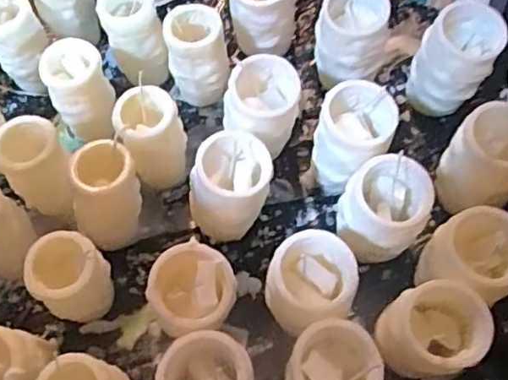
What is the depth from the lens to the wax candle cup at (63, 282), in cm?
48.3
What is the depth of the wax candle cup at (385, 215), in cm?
48.7
